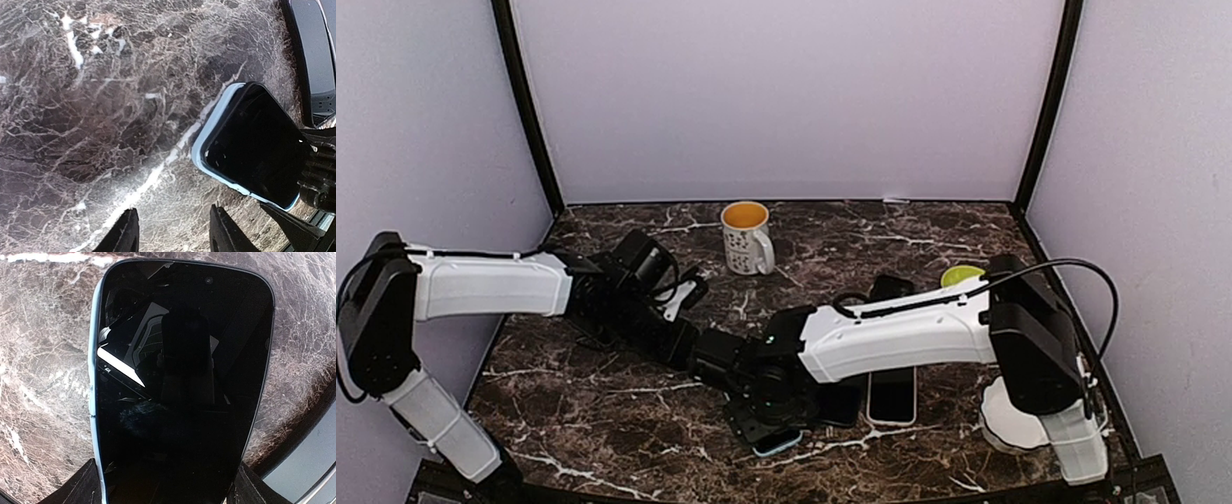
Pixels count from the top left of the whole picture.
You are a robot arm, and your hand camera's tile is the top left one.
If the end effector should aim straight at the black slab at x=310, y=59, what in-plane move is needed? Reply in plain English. 14.8 centimeters right and 6.1 centimeters up in the gripper's frame.
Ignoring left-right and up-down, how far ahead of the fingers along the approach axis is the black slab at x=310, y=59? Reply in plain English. That'd be 12.6 centimeters.
